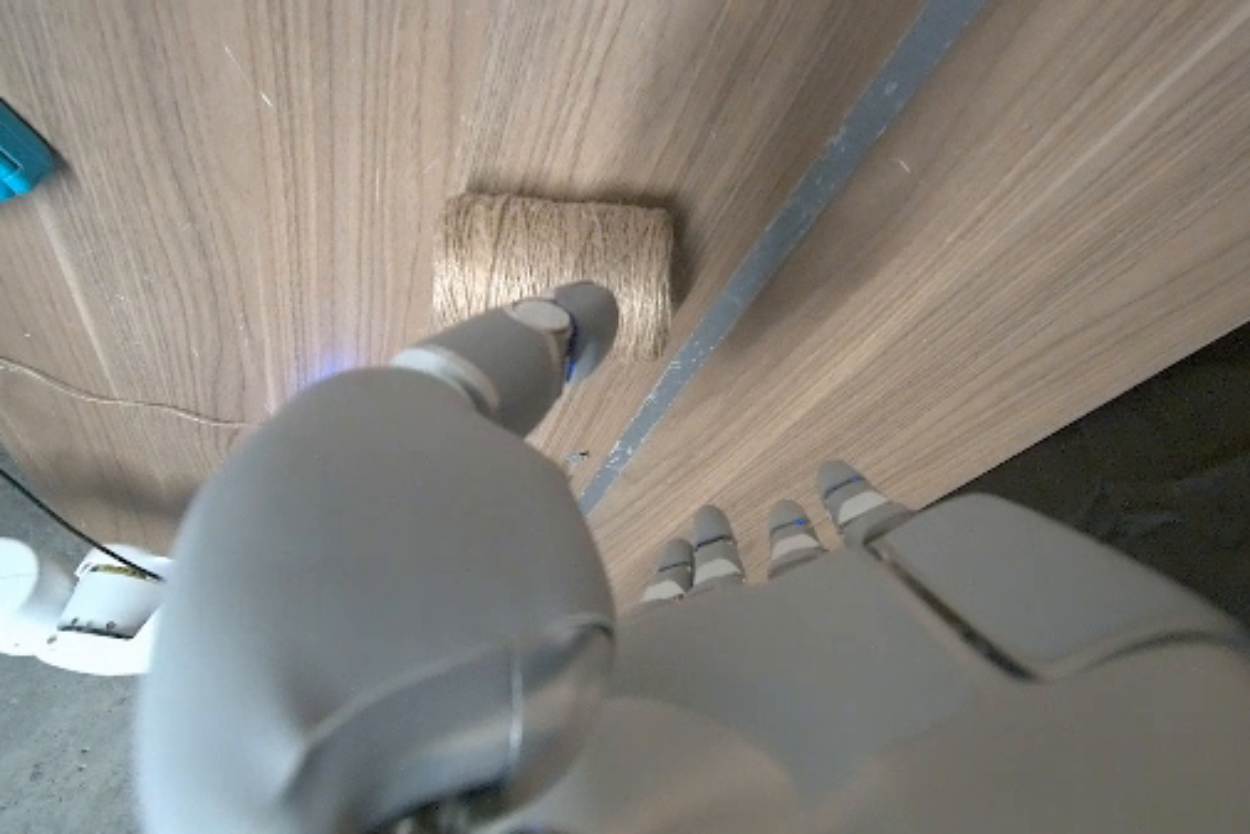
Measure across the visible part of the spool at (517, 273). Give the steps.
True size ≈ 10.5 cm
Opposite edges: (433, 267), (670, 286)
Size in the image = √((670 - 433)² + (286 - 267)²) = 238 px
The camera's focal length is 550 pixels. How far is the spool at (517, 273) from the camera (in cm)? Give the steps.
Depth = focal length · true size / size in the image = 550 · 10.5 / 238 = 24.3 cm
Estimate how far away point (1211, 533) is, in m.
0.299
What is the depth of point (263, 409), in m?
0.422
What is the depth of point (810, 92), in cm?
23.7
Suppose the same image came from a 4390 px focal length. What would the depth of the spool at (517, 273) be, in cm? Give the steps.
Depth = focal length · true size / size in the image = 4390 · 10.5 / 238 = 193.7 cm
